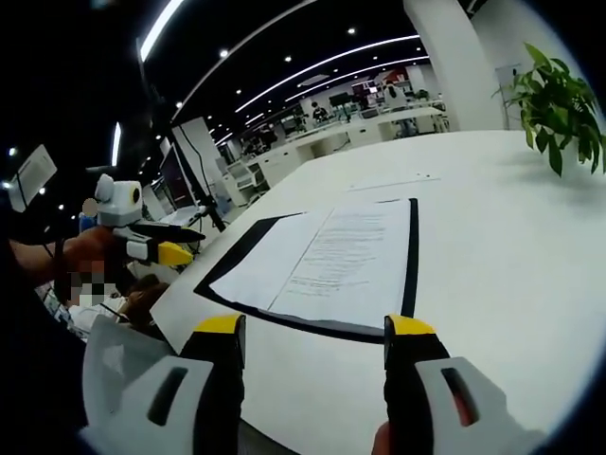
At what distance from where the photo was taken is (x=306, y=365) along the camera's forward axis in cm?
19.6

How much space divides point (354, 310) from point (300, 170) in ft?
3.168

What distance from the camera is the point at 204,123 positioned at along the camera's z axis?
407.9 centimetres

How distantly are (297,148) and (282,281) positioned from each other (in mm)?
2622

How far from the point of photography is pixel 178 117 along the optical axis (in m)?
3.412

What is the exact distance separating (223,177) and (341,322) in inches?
150.86

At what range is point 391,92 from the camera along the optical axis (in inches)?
131.77

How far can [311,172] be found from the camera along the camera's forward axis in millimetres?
948

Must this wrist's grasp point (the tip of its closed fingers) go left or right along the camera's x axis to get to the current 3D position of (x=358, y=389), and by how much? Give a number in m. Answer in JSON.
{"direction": "right", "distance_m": 0.044}

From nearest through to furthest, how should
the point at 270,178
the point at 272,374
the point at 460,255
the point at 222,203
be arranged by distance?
the point at 272,374, the point at 460,255, the point at 270,178, the point at 222,203

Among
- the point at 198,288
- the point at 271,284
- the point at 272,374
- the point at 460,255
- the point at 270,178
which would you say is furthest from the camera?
the point at 270,178

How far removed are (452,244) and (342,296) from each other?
0.614 feet

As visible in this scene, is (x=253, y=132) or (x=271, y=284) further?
(x=253, y=132)

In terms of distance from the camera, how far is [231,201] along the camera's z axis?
13.142 ft

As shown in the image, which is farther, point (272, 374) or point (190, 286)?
point (190, 286)

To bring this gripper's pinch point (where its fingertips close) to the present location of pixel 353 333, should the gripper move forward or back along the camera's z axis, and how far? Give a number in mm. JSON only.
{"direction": "forward", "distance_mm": 86}

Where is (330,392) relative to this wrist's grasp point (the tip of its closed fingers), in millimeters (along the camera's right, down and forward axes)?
(17, 105, 32)

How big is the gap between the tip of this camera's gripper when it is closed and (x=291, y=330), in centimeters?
14.7

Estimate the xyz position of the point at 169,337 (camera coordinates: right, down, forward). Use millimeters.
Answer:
(-313, 234, 313)

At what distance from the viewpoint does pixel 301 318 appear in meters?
0.248

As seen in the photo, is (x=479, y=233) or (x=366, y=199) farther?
(x=366, y=199)

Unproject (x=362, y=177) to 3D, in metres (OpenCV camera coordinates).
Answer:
(0.166, -0.176, 0.618)

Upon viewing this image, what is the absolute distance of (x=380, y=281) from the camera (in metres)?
0.250

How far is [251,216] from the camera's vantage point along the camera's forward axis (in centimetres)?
73.0

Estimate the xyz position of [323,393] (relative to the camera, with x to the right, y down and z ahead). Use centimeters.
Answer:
(1.3, 16.9, 15.9)

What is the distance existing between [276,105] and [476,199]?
616.7cm

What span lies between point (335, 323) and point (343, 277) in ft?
0.253
